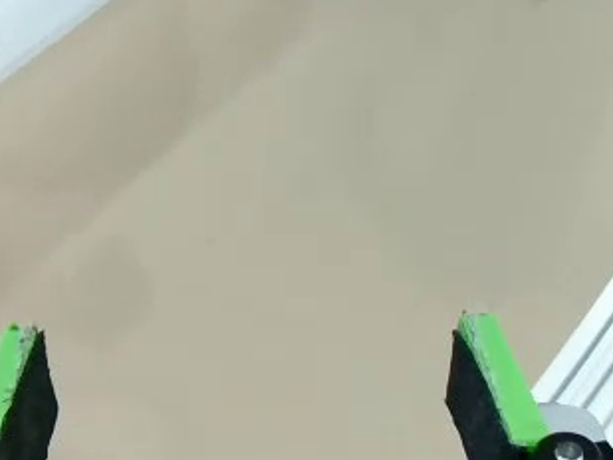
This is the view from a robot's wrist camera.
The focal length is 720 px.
- depth reading for the spot at pixel (342, 4): 19.5 in
- camera-to-spot at pixel (231, 157) distance: 17.8 in
- the spot at pixel (149, 230) z-depth: 16.9 in
